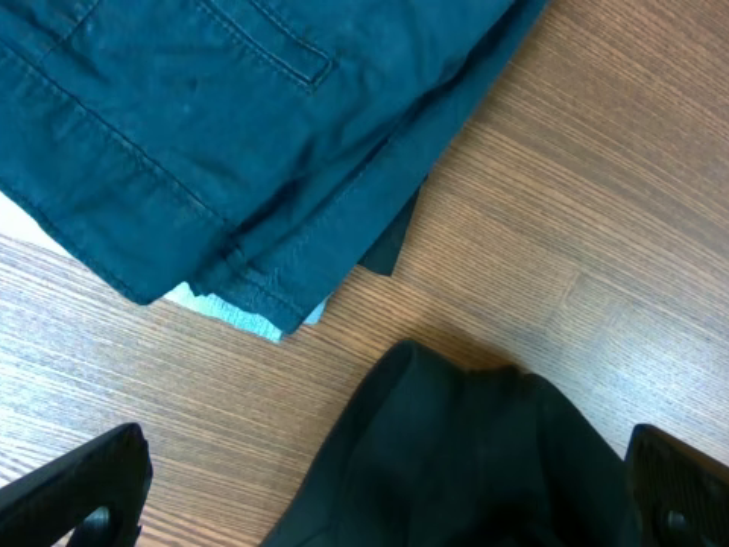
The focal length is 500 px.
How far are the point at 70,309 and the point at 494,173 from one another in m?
0.222

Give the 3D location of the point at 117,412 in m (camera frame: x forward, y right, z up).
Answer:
(0.257, -0.125, -0.071)

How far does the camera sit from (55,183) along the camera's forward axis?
0.164 metres

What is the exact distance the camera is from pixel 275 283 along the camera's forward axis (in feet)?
0.662

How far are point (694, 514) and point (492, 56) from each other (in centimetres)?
17.5

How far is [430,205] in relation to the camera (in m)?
0.256

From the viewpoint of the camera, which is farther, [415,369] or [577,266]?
[577,266]

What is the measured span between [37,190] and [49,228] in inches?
0.50

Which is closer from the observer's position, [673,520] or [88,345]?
[673,520]

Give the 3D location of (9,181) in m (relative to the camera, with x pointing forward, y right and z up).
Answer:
(0.164, -0.114, 0.030)

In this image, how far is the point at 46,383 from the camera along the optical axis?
0.821 feet

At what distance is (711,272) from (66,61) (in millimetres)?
334

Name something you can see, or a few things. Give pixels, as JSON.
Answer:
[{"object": "pale blue garment", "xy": [233, 309]}]

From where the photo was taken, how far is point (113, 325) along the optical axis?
0.249 meters

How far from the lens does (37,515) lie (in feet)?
0.225

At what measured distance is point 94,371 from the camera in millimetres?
252

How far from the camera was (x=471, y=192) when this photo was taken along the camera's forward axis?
0.257m
